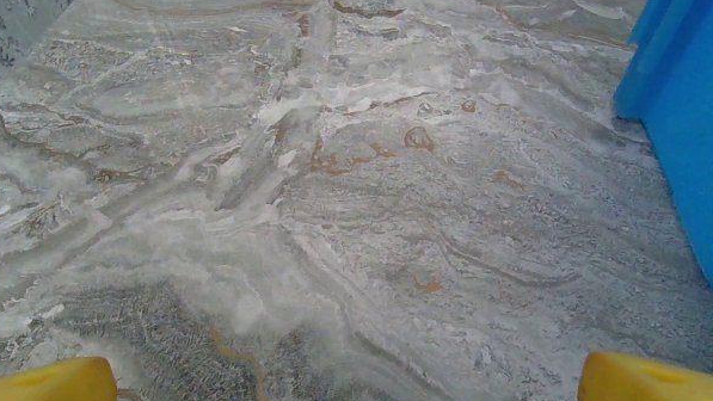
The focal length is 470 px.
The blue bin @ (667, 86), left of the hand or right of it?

Right, I think.

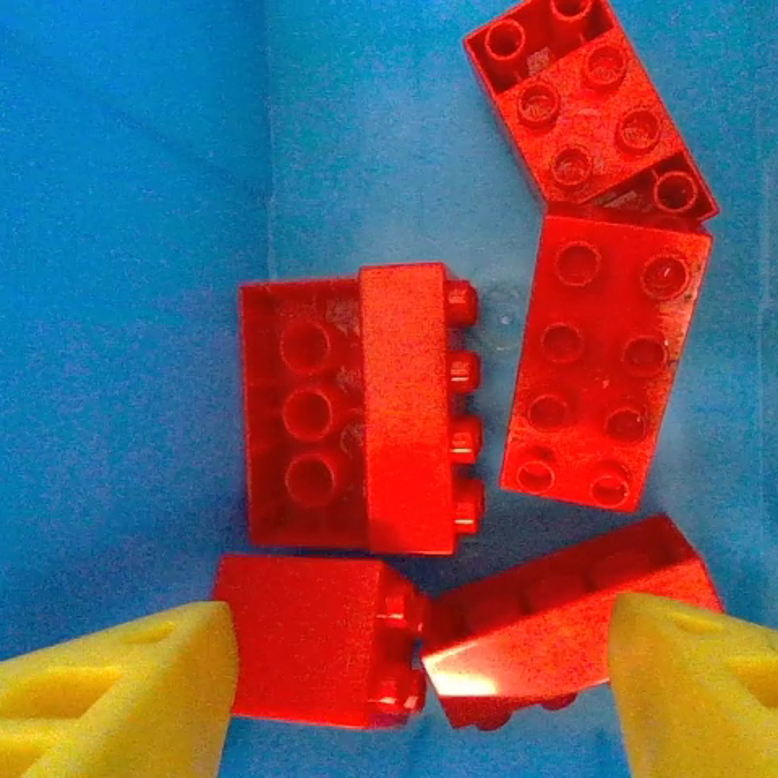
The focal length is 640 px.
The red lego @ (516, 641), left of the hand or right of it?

Right, I think.

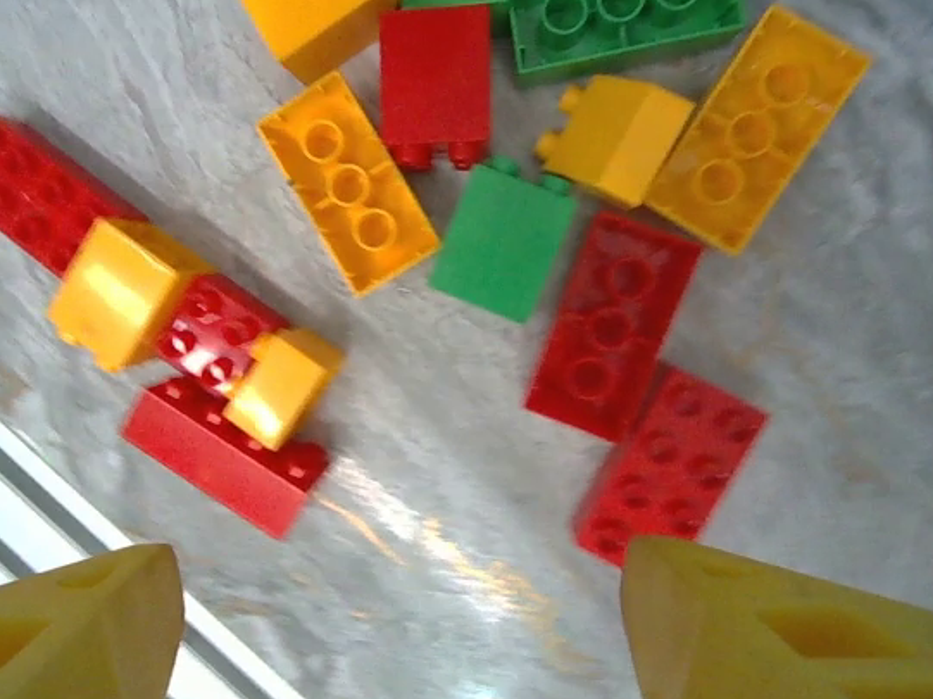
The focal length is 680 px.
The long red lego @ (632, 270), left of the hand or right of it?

Right, I think.

